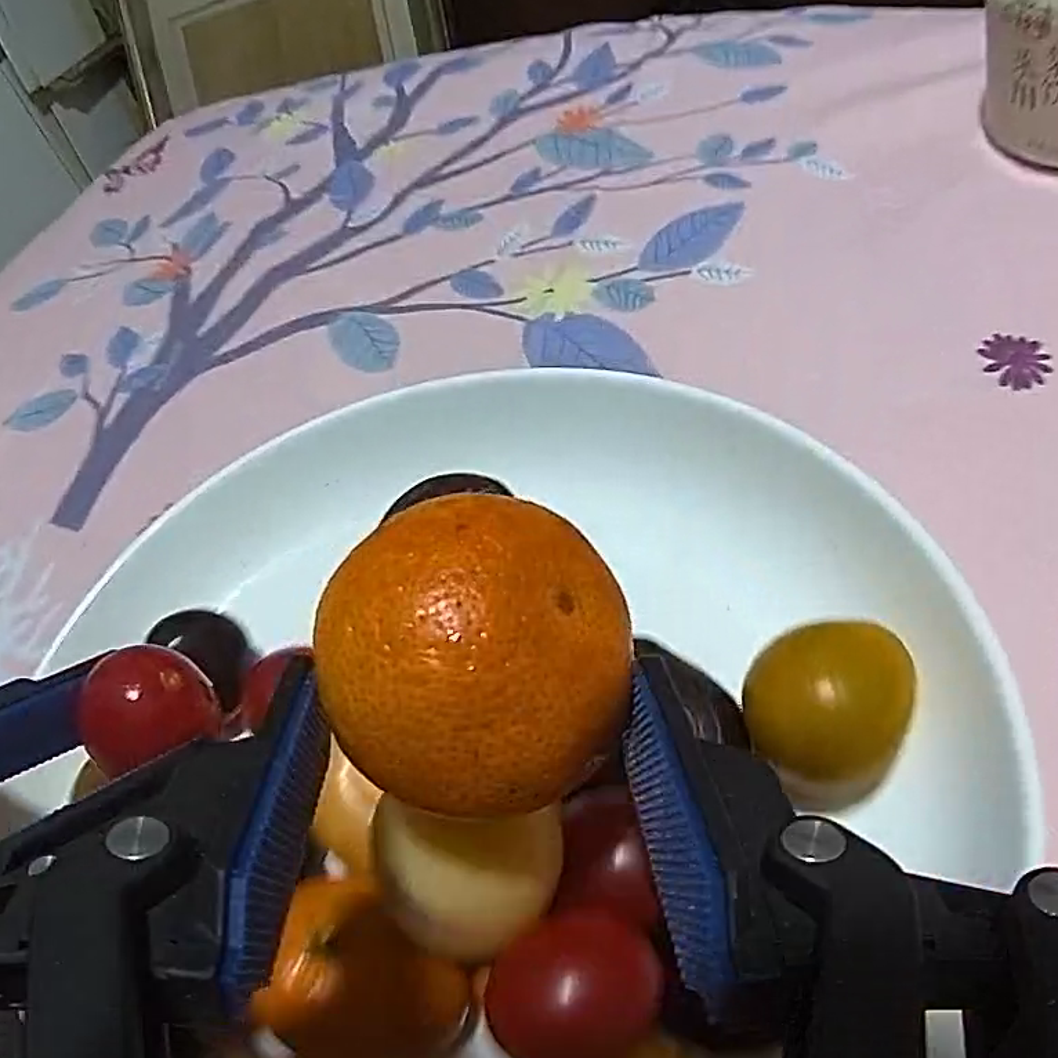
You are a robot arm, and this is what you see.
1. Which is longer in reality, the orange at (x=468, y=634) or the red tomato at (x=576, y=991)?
orange
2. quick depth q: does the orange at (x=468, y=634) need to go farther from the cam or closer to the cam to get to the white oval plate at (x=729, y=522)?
farther
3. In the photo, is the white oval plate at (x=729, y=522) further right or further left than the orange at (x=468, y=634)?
right
